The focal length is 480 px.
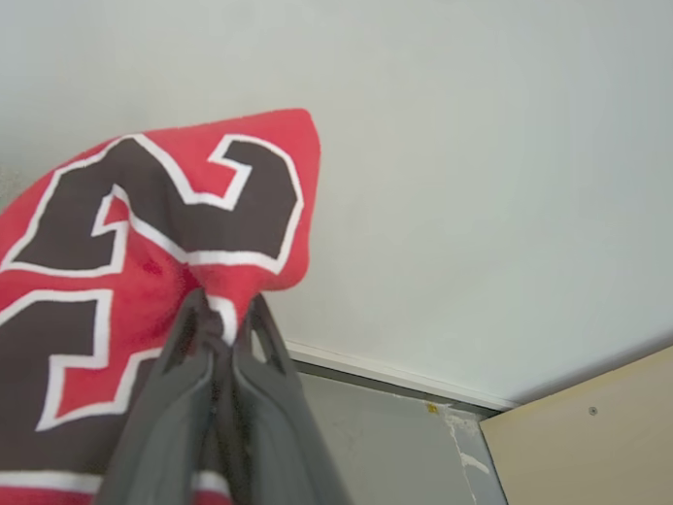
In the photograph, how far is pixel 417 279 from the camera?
58.0cm

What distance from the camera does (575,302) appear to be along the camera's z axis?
685mm

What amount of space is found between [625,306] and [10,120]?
0.763 metres

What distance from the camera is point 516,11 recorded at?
379 mm

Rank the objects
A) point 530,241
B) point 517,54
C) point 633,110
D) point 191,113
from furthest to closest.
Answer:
point 530,241, point 633,110, point 517,54, point 191,113

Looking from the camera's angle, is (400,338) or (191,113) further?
(400,338)

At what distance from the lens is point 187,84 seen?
35.3 cm

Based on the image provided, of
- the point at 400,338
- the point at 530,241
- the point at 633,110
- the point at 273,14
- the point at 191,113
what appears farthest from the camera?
the point at 400,338

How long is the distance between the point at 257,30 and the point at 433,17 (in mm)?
126

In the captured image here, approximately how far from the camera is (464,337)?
700 millimetres

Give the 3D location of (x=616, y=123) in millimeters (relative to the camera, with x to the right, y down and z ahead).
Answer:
(242, -112, 476)

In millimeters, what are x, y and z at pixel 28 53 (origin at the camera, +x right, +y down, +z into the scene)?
(-214, -142, 308)

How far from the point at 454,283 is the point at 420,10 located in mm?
326

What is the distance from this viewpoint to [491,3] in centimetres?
37.1

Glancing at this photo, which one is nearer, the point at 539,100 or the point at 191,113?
the point at 191,113

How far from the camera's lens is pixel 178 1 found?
31.3cm

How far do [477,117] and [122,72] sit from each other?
29.0 cm

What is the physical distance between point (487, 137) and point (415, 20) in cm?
13.3

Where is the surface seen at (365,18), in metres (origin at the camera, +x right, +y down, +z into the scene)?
(0.019, -0.164, 0.355)

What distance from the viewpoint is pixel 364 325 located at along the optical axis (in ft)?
2.058

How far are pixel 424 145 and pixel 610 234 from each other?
0.277m

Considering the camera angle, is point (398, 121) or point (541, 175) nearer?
point (398, 121)

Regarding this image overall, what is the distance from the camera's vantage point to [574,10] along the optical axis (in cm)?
39.0
